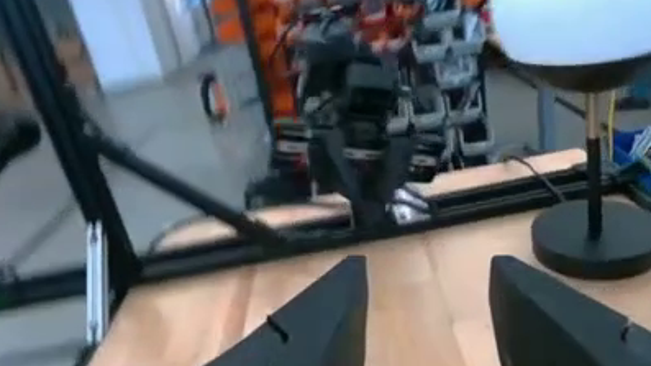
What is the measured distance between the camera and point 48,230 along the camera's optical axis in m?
3.342

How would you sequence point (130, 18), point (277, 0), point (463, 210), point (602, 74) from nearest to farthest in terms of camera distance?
point (602, 74) → point (463, 210) → point (277, 0) → point (130, 18)

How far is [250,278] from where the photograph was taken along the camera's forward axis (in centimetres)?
74.2

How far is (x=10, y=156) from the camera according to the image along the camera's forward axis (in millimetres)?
887

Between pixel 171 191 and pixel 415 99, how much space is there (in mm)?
1799

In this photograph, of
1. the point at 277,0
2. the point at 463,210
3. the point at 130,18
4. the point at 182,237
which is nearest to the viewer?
the point at 463,210

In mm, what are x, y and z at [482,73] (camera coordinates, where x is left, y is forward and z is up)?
(-702, 2302, 487)

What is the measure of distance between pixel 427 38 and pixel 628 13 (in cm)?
185.0

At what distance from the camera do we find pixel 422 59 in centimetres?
225.9

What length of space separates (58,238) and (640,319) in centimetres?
325.4

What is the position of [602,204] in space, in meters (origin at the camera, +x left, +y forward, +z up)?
(-0.332, 0.605, -0.025)

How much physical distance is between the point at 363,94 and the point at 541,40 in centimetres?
18.0

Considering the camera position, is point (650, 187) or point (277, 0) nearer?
point (650, 187)

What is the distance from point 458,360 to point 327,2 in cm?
203.1

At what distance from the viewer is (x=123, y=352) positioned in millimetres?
648

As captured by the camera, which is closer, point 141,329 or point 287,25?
point 141,329

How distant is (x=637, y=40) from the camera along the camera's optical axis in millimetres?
452

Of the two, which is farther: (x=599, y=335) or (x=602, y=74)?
(x=602, y=74)

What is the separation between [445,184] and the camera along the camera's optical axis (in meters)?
0.853

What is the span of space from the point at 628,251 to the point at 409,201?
310mm

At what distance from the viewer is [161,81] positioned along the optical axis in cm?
548.4

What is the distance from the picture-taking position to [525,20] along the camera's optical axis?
1.619 ft

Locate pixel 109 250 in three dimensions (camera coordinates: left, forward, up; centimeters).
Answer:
(29.3, 75.3, -9.2)
